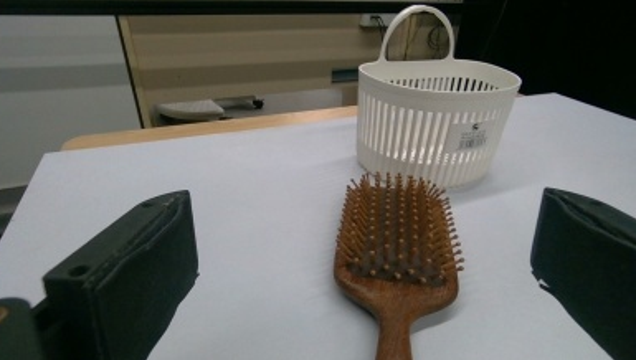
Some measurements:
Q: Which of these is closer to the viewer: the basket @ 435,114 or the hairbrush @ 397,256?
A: hairbrush
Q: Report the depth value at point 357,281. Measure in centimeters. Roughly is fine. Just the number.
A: 23
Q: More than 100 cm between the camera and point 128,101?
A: yes
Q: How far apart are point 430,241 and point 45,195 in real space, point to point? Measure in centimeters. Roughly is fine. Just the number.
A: 33
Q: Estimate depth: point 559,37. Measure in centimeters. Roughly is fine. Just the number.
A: 106
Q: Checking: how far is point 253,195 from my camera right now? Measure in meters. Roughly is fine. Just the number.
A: 0.34
